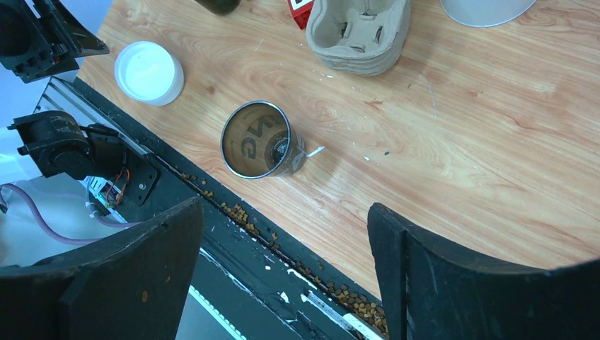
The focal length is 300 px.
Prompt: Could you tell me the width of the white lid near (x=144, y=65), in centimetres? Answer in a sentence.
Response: The width across the white lid near (x=144, y=65) works out to 9.3 centimeters.

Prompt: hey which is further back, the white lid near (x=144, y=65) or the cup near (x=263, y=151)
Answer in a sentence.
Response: Of the two, the white lid near (x=144, y=65) and the cup near (x=263, y=151), the farther is the white lid.

